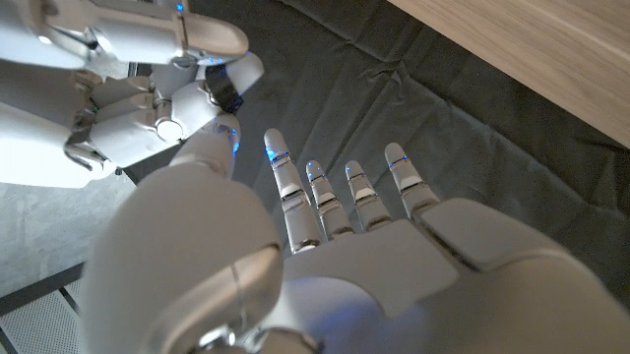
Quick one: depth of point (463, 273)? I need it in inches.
around 2.1 inches
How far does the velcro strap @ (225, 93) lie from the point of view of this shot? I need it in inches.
around 4.9 inches
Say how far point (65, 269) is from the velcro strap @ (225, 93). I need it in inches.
around 62.8 inches
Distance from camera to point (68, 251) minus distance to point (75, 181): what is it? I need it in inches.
around 37.0 inches
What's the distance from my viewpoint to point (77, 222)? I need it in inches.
around 39.9 inches
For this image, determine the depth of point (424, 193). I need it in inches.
around 4.4 inches
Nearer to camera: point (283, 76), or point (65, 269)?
point (283, 76)
